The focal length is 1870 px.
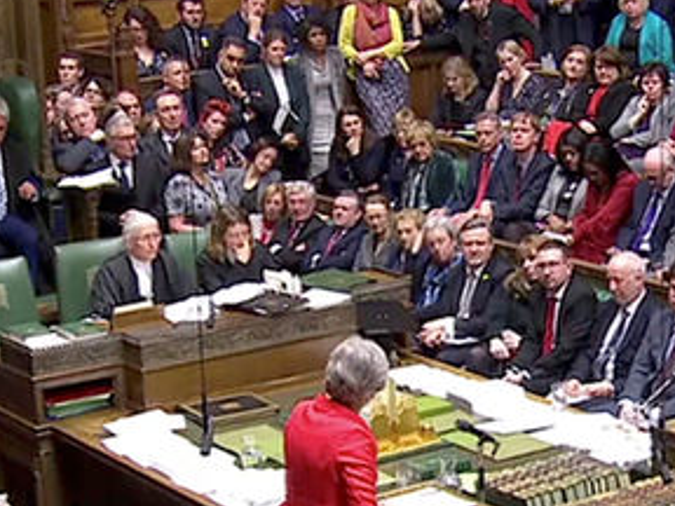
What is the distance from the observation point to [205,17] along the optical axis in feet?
43.5

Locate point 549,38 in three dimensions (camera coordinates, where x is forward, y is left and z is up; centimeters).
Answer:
(1229, -139, 140)

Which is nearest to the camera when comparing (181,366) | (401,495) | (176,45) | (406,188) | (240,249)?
(401,495)

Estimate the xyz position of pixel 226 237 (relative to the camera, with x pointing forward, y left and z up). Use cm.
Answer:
(799, 47, 6)

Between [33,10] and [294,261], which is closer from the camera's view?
[294,261]

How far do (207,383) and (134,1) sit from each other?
6685 mm

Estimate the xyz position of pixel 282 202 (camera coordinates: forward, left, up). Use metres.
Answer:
(8.86, 0.26, 0.24)

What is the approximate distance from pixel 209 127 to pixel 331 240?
5.47ft

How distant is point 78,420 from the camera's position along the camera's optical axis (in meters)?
6.71

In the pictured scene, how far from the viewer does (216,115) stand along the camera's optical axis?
33.1 feet

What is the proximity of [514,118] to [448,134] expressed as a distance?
120cm

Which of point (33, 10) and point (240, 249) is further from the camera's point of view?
point (33, 10)

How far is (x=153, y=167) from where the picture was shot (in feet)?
31.0

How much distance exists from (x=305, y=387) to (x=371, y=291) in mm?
577

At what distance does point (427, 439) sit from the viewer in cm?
607

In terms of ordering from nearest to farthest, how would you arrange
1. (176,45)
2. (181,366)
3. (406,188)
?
(181,366) → (406,188) → (176,45)

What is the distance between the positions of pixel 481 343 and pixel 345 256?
113 cm

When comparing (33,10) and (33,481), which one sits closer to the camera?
(33,481)

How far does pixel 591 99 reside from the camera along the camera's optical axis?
10.1m

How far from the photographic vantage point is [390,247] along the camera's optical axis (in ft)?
27.6

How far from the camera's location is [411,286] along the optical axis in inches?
313

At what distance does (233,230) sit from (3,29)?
2996 millimetres

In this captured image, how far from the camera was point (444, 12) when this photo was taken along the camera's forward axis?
12586 millimetres
